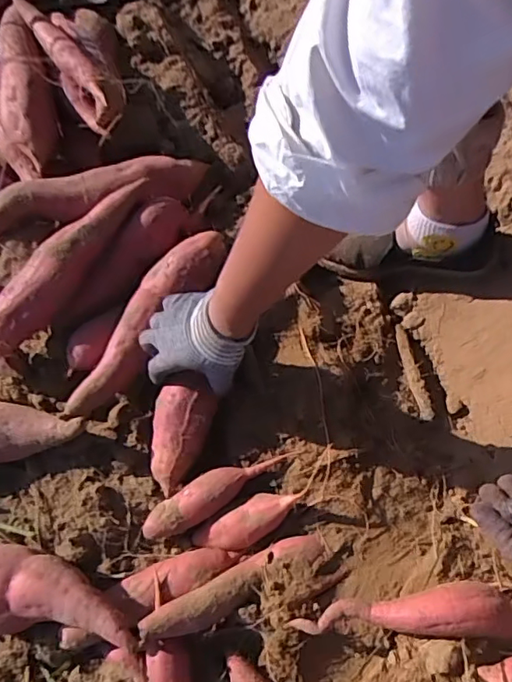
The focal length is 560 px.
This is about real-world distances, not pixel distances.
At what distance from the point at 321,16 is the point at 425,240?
1.242 ft

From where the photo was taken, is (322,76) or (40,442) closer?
(322,76)

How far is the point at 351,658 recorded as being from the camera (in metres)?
0.537

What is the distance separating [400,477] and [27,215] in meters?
0.515

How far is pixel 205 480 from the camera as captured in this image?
58.7 cm

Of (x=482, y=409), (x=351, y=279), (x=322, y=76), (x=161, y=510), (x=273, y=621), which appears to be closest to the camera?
(x=322, y=76)

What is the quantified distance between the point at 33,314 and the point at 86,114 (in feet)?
0.842

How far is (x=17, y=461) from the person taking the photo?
0.642 m

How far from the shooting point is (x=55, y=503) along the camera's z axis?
2.031 ft

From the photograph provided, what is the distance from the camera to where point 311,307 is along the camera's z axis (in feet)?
2.199

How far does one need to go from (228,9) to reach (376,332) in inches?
22.70

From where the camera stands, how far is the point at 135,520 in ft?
1.987

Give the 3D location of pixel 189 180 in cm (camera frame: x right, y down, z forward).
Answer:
(-7.5, -18.5, 72.2)

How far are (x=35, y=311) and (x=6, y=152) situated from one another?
22.6cm

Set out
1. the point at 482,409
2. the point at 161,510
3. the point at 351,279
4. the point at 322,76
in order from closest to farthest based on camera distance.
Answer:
the point at 322,76, the point at 161,510, the point at 482,409, the point at 351,279

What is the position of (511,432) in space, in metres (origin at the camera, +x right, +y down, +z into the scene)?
(0.301, 0.109, 0.616)

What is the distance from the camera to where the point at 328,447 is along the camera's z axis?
1.957 feet

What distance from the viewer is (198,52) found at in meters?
0.873

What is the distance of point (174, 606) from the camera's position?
1.694 ft

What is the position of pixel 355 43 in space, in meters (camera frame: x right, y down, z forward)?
(0.049, -0.137, 0.284)

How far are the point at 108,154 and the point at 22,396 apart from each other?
1.047 feet

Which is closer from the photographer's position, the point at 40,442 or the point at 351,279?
the point at 40,442
